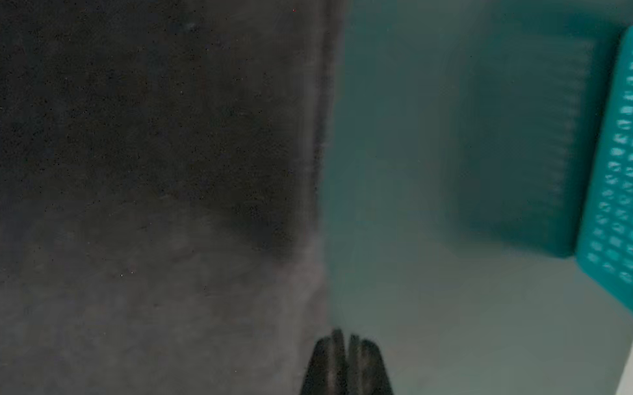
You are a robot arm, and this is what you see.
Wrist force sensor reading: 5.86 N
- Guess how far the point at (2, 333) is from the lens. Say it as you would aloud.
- eleven centimetres
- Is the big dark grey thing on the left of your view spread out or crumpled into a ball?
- It is spread out.
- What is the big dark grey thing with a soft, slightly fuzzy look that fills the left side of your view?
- It looks like a piece of dark grey cloth.
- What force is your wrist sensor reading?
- My wrist force sensor is reading 5.86 N.
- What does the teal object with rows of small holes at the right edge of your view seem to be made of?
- It seems to be made of plastic.
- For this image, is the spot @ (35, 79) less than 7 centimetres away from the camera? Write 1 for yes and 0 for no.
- 0
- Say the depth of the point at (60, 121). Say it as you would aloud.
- ten centimetres
